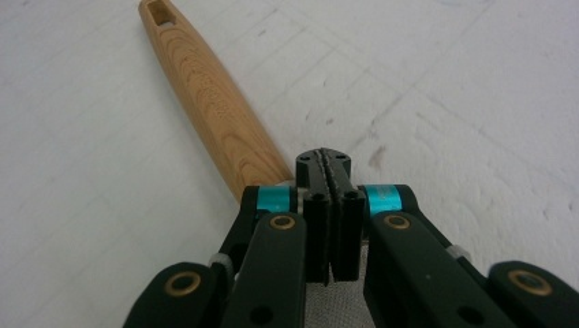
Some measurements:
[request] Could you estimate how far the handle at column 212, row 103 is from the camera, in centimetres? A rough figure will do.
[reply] 10 cm.
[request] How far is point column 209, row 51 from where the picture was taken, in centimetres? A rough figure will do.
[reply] 12 cm.
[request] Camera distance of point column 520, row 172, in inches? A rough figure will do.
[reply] 5 in.
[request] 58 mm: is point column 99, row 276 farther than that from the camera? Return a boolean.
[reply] True
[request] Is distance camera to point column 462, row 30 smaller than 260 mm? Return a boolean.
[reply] True
